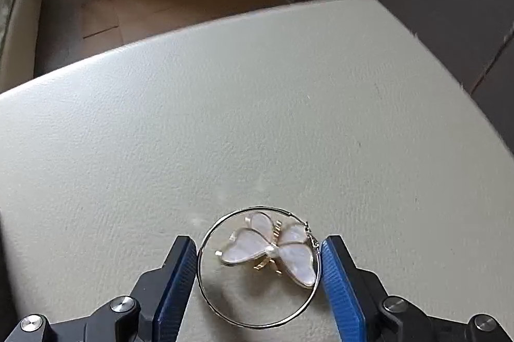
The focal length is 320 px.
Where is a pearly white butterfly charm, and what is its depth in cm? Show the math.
Pixel: (264, 239)
Endpoints: (232, 234), (313, 258)
Size in the image = sqrt((313 - 232)**2 + (258 - 234)**2) = 84 px
Physical size ~ 3.5 cm
Depth = focal length * physical size / size in the image = 320 * 3.5 / 84 = 13.3 cm
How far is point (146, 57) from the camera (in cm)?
18.4
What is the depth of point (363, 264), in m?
0.130
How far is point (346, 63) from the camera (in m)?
0.190
